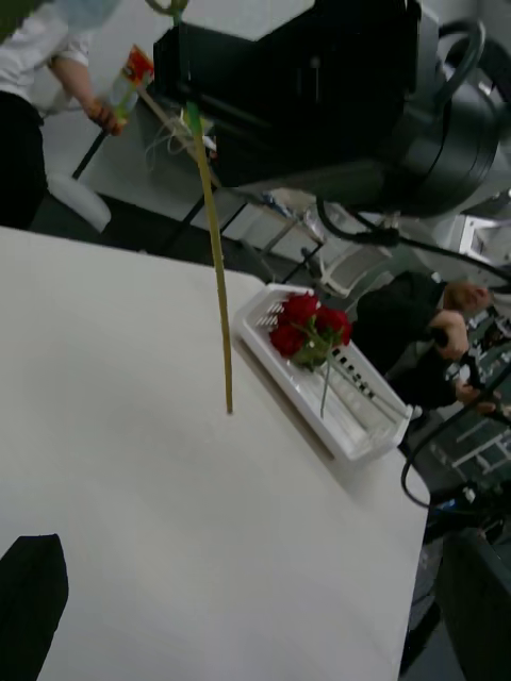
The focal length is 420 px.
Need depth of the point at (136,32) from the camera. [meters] Maybe 1.904 m.
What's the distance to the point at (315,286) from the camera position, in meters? 4.006 m from the camera.
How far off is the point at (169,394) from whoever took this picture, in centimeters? Estimated at 54.8 cm.
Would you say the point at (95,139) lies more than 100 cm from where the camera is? yes
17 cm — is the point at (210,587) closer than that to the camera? no
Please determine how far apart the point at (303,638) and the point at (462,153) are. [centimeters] They're about 46.3 cm apart.
